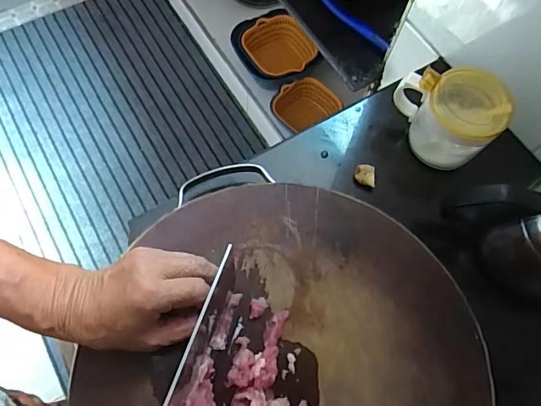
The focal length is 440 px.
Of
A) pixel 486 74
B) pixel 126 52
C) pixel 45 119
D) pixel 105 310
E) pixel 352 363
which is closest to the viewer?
pixel 105 310

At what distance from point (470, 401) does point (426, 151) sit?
0.269m

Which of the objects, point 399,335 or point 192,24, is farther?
point 192,24

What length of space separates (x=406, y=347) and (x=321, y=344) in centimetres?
7.8

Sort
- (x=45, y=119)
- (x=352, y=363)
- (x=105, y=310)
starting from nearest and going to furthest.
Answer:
(x=105, y=310), (x=352, y=363), (x=45, y=119)

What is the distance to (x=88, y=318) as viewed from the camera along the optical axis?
1.114 ft

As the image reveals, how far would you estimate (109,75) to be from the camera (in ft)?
4.945

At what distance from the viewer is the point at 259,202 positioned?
1.465 feet

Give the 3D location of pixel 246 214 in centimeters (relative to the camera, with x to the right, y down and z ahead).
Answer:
(-2.4, 1.2, 44.1)

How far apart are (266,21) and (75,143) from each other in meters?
0.710

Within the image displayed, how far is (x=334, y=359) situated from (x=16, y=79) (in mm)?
1548

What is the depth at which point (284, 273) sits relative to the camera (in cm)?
41.9

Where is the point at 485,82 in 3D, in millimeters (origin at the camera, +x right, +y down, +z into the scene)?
(231, -129, 470)

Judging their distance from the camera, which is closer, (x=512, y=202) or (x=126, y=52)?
(x=512, y=202)

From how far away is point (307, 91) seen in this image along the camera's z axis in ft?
4.272

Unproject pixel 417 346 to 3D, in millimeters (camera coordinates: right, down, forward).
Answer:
(134, 131, 399)

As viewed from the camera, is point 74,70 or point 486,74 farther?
point 74,70

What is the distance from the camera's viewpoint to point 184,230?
0.433 meters

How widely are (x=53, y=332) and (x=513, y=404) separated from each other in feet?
1.632

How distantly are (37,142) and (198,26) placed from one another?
2.188 ft

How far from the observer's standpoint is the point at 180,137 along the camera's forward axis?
1.429 metres

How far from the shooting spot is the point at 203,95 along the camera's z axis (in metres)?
1.509

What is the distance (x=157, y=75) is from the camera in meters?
1.516
